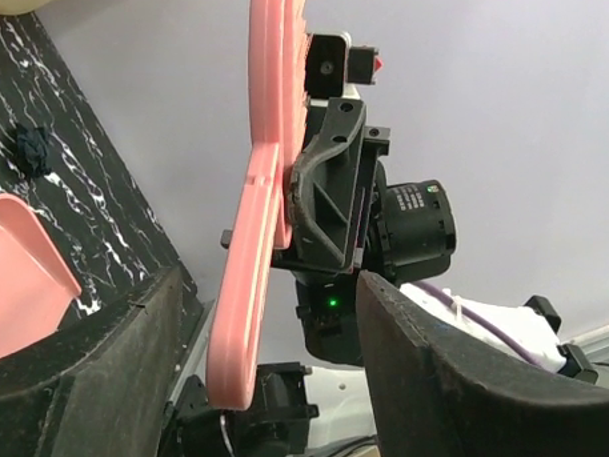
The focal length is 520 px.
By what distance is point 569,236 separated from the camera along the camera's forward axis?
0.750 m

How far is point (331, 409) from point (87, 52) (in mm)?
548

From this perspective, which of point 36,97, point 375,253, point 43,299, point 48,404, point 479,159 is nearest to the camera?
point 48,404

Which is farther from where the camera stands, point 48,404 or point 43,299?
point 43,299

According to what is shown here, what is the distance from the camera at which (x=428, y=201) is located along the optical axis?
1.201 ft

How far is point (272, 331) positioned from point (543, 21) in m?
0.565

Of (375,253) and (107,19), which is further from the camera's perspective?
(107,19)

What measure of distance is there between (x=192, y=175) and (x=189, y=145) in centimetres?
4.2

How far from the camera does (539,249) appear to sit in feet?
2.486

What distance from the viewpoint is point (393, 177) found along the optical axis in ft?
2.383

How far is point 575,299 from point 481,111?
31.6 cm

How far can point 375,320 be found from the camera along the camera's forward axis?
119 millimetres

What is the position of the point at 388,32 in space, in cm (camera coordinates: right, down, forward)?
(10.6, -24.8, 66.2)

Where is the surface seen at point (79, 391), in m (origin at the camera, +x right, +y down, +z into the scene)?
(-0.031, 0.022, 0.070)

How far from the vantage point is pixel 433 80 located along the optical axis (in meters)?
0.681

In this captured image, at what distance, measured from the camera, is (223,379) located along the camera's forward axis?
116 mm

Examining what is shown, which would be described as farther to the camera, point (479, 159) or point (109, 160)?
point (479, 159)

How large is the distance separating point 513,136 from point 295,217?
570 mm

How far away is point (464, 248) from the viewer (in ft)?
2.478

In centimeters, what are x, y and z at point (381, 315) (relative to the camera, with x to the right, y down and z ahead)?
(1.6, 1.8, 11.2)

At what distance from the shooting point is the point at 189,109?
27.63 inches

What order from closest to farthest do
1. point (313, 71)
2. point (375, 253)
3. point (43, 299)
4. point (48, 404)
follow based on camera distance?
point (48, 404), point (313, 71), point (375, 253), point (43, 299)

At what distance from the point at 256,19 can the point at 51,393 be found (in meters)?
0.116
